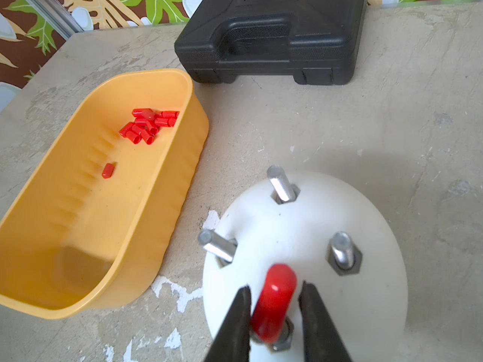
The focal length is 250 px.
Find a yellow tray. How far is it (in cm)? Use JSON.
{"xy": [74, 250], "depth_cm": 28.6}
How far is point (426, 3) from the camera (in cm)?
34.7
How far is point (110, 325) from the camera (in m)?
0.237
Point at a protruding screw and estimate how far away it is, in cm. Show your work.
Pixel: (275, 174)
Endpoints: (271, 165), (290, 201)
Apparent size = √((290 − 271)² + (201 − 165)²) = 41 px
Actual size ≈ 2.0 cm
Distance from the camera = focal length × actual size / apparent size = 250 × 2.0 / 41 = 12.2 cm
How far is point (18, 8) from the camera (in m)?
0.557
